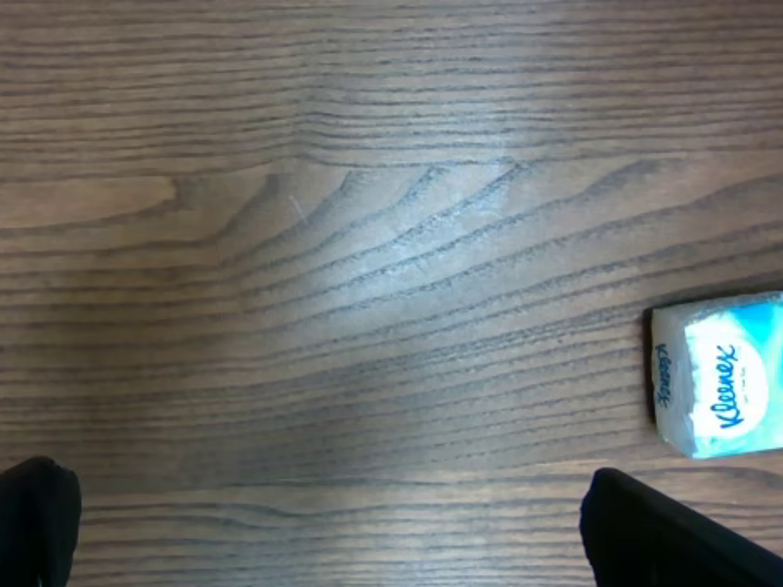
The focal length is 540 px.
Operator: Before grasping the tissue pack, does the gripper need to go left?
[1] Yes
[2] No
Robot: [2]
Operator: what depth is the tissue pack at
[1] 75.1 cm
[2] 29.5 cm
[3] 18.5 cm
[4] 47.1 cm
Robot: [3]
